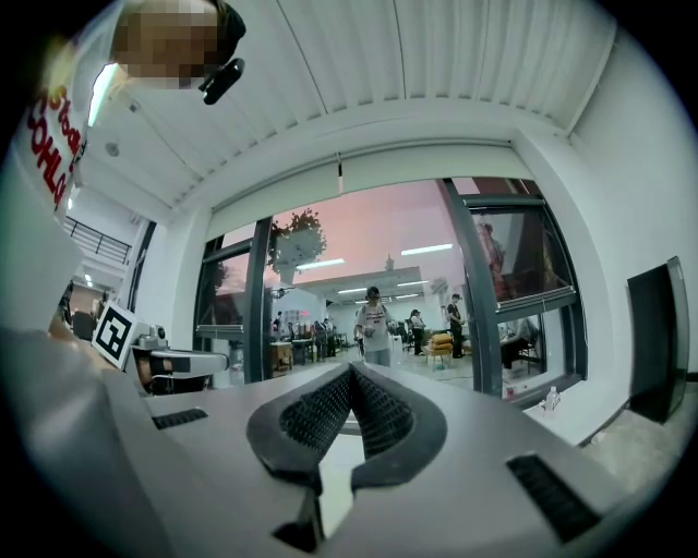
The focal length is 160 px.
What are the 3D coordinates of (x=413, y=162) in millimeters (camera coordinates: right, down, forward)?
(519, -1022, 1192)

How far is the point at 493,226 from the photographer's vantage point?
1030 mm

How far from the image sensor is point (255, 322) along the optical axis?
4.206 feet

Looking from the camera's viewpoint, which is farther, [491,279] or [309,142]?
[309,142]

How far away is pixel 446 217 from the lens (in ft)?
4.08

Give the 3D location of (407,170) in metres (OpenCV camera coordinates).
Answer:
(0.447, -0.922, 1.180)

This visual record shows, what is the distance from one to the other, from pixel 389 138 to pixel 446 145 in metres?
0.56

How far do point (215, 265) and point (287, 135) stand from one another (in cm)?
164.8

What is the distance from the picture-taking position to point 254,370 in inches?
45.42

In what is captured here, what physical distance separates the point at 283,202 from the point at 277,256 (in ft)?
1.77

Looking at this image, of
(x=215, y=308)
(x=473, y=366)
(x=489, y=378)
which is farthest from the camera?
(x=215, y=308)

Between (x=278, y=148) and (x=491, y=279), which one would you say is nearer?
(x=491, y=279)

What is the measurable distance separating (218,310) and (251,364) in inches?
30.36

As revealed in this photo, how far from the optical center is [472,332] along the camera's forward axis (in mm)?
983

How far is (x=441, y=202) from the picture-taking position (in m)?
1.33

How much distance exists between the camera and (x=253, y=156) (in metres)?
1.33

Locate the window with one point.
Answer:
(361,273)

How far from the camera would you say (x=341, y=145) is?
1309 millimetres
